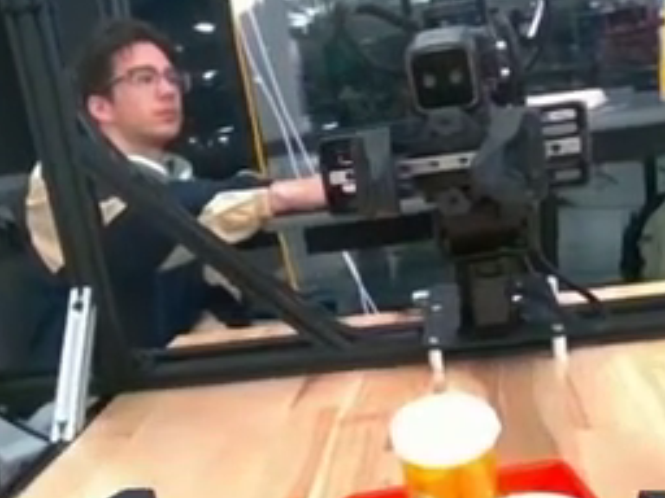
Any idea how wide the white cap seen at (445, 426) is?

Around 1.8in across.

